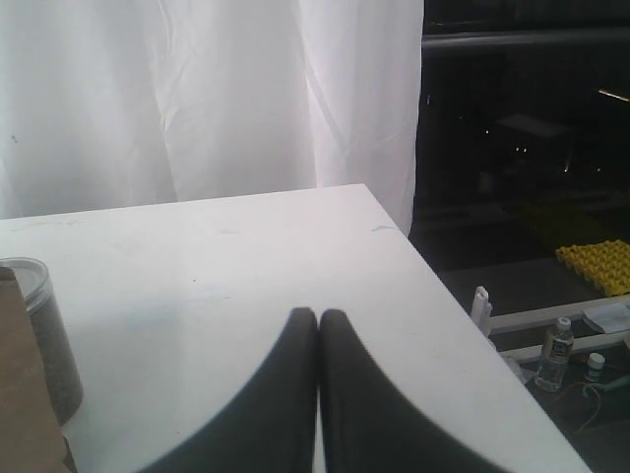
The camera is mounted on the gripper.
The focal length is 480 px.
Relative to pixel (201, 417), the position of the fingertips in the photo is higher.
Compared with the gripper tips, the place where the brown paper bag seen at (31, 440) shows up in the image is lower.
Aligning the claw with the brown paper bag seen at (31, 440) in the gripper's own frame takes 6.2 inches to the left and 5.6 inches down.
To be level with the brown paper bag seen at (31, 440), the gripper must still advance 4.5 inches.
